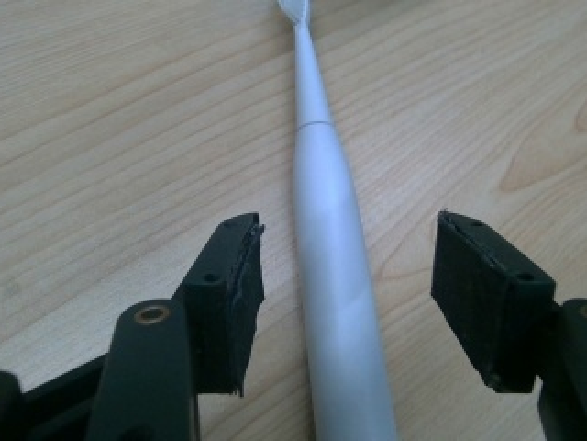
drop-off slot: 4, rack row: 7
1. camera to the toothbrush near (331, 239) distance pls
~140 millimetres
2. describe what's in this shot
A pale electric toothbrush lies on a light wood-grain surface between two black gripper jaws.
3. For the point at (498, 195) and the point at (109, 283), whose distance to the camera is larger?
The point at (498, 195)
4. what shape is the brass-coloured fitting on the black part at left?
round, like a ring
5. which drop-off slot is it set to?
The drop-off slot is 4.
